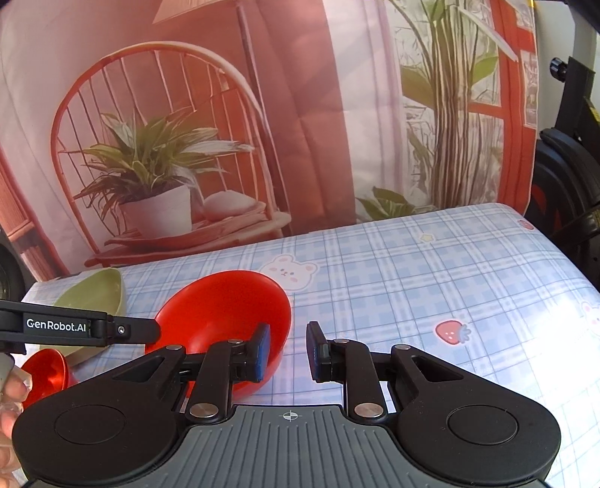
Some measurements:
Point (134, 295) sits 0.33 m from the camera.
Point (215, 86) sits 0.33 m from the camera.
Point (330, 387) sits 0.19 m from the camera.
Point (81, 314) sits 0.12 m from the camera.
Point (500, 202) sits 0.41 m from the camera.
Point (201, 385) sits 0.07 m from the camera.
